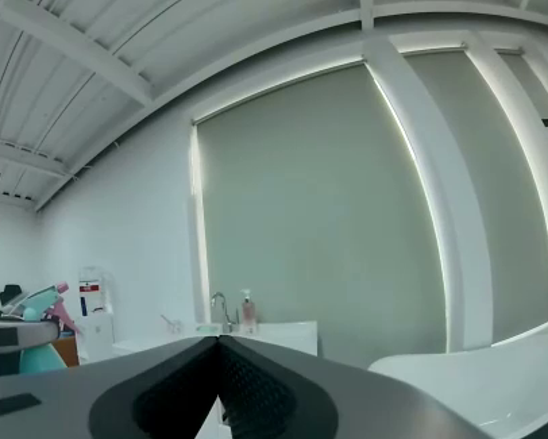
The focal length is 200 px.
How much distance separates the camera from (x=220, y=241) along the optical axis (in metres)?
1.463

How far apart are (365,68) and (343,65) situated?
0.169 m

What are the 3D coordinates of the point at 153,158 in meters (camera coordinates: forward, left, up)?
(1.639, 1.089, 0.593)

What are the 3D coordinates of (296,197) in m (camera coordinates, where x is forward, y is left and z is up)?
(1.386, -0.149, 0.143)

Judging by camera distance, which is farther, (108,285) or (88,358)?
(108,285)

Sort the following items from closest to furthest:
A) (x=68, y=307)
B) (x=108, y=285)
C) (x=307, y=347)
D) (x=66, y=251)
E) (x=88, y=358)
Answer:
(x=307, y=347) < (x=88, y=358) < (x=108, y=285) < (x=68, y=307) < (x=66, y=251)

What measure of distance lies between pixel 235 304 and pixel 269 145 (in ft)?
3.901

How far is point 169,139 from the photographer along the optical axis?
1619mm

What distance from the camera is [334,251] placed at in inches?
49.48

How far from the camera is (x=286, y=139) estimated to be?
4.879ft

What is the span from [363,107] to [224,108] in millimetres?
1129

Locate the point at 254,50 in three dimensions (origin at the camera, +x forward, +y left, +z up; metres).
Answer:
(1.364, 0.080, 1.311)

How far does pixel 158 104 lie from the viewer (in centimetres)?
158.2

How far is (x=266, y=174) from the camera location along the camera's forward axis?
4.834ft

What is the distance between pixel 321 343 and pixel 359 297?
1.175 ft

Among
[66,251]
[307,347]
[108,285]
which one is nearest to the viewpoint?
[307,347]

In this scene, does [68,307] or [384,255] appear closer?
[384,255]

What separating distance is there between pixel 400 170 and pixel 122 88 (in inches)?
86.33

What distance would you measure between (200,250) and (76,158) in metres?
2.479

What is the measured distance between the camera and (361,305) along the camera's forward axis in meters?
1.153

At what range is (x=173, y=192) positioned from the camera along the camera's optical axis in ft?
4.847

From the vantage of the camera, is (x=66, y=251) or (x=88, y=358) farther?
(x=66, y=251)

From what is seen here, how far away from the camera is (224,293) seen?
1370mm
